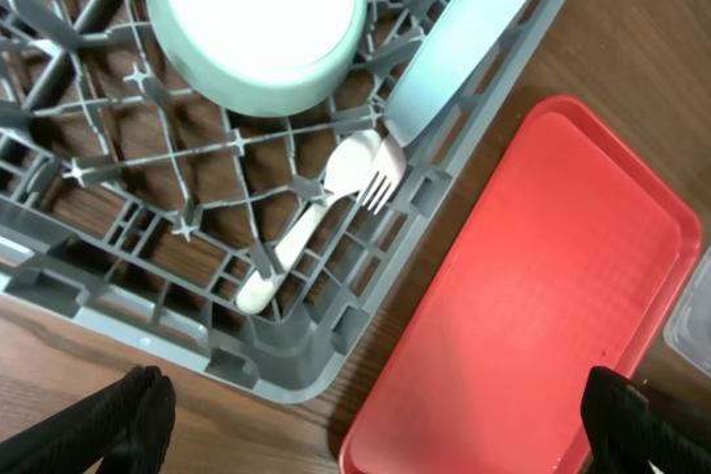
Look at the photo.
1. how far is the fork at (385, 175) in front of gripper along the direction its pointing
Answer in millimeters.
201 mm
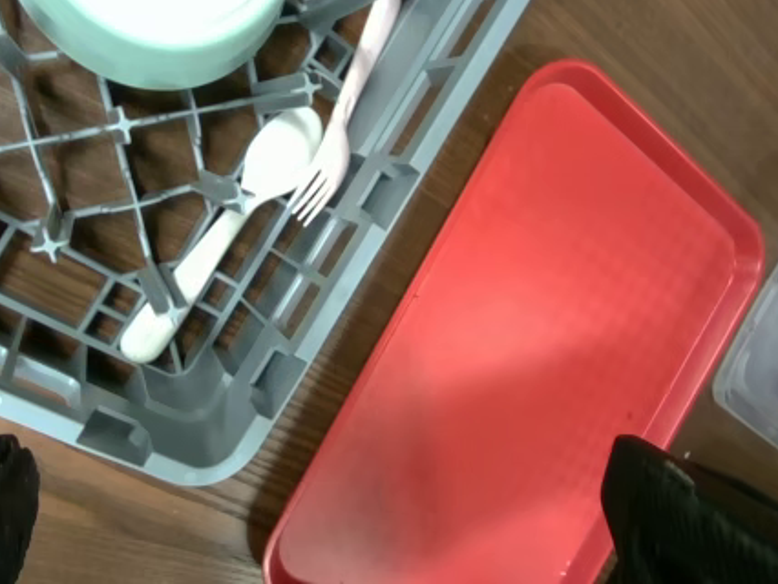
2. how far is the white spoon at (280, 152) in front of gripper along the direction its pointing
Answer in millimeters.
220 mm
